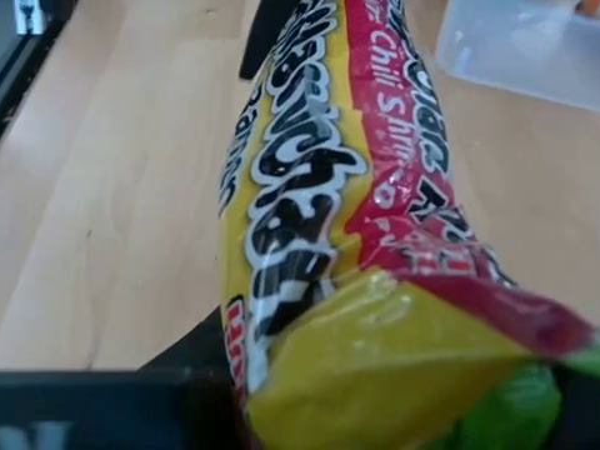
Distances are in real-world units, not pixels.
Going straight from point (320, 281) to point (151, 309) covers 145 millimeters.
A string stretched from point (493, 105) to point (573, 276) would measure 130 millimeters.
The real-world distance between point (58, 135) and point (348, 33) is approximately 224 millimeters.
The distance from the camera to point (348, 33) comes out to 88 millimeters.
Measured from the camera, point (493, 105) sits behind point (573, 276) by 73 millimeters.
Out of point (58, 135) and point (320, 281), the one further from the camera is point (58, 135).
